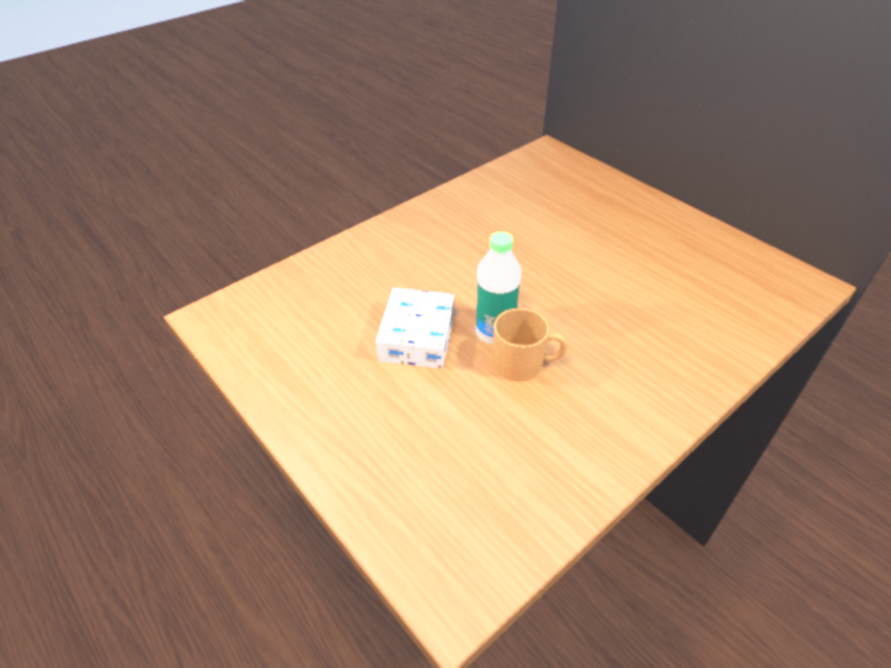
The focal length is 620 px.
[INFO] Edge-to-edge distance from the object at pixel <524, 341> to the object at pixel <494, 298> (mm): 6 mm
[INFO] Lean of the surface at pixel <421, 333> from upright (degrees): 90°
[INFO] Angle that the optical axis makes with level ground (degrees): 45°
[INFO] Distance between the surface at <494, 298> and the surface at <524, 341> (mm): 95 mm
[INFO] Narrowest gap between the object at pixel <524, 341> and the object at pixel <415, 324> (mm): 70 mm
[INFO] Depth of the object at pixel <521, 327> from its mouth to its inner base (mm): 70 mm
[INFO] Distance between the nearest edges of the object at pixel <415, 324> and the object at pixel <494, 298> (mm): 37 mm
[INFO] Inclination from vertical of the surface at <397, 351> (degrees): 1°
